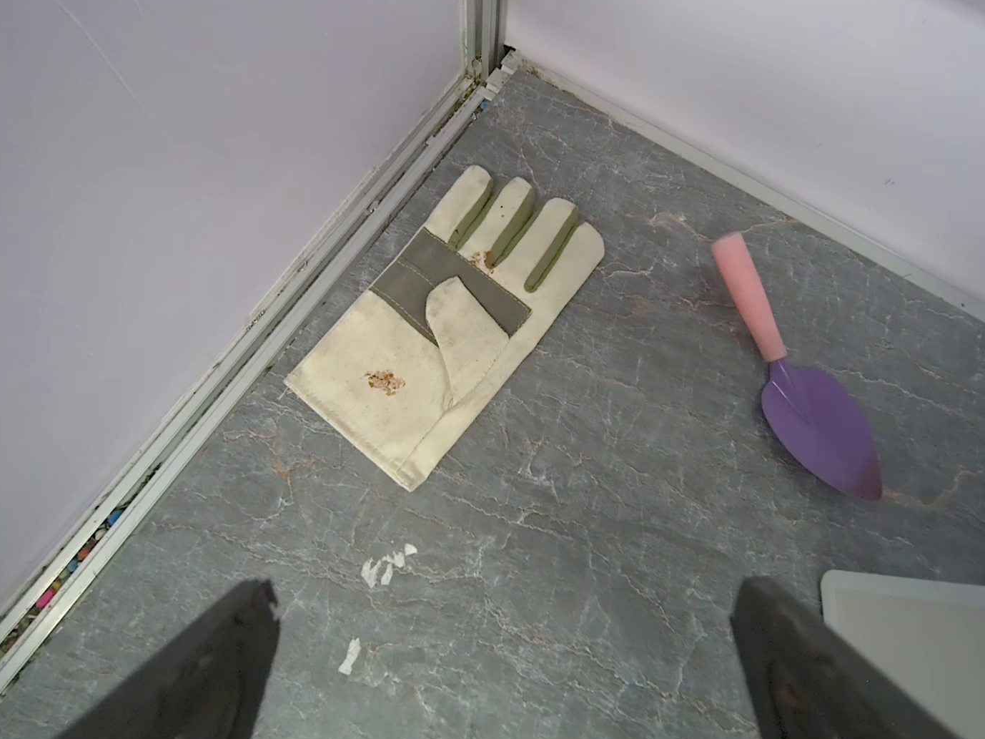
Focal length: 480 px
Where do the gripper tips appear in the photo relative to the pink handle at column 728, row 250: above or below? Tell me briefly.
In the photo, the gripper tips are below the pink handle at column 728, row 250.
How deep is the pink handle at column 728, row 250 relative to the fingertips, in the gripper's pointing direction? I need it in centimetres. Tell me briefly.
Approx. 31.6 cm.
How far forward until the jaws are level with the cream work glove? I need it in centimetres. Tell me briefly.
Roughly 27.9 cm.
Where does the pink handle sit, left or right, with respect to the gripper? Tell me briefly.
Right.
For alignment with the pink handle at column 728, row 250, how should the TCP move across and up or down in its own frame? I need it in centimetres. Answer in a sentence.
You'd move 19.0 cm right and 3.1 cm down.
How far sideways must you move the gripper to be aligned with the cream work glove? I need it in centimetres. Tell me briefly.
Around 4.4 cm left.
